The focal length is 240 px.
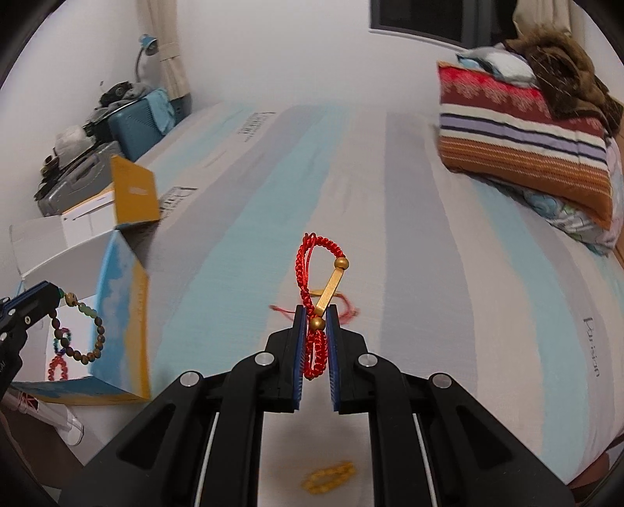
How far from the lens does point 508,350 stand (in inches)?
10.13

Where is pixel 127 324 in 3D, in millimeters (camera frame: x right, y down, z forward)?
(-260, 96, 240)

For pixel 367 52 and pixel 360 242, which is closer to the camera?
pixel 360 242

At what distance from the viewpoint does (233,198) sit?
525 millimetres

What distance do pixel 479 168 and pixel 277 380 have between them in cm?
78.8

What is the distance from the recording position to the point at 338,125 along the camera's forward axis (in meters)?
0.82

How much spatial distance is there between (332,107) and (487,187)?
738 mm

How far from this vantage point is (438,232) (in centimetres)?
44.3

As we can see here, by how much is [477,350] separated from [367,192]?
0.41 m

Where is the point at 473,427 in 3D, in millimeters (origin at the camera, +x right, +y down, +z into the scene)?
(43, 48, 43)

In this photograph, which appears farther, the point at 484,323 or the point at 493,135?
the point at 493,135

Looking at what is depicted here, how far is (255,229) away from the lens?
44.3cm

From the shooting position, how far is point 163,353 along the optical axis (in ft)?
0.88

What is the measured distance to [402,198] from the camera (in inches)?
20.68

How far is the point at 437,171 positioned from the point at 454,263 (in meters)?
0.38

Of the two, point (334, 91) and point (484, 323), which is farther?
point (334, 91)

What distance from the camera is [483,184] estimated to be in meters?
0.60
